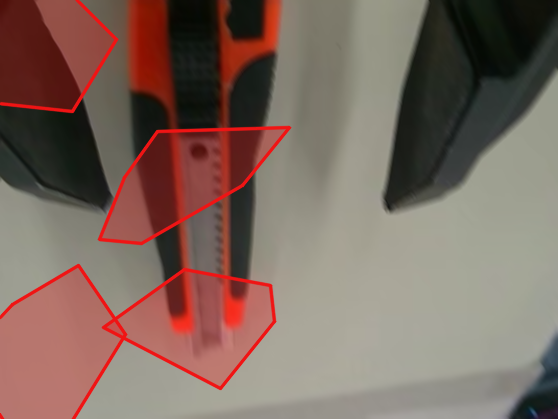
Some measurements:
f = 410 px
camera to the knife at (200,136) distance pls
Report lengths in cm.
about 10.1 cm
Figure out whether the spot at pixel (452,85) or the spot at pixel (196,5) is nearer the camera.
the spot at pixel (452,85)
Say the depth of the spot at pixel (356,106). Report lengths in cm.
about 13.0 cm
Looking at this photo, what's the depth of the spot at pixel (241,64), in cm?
about 9.5 cm
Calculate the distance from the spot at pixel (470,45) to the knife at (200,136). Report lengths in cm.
about 6.2 cm
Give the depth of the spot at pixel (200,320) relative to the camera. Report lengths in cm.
about 14.8 cm
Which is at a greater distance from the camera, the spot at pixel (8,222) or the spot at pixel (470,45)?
the spot at pixel (8,222)
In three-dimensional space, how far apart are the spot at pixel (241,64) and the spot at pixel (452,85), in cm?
about 4.9 cm
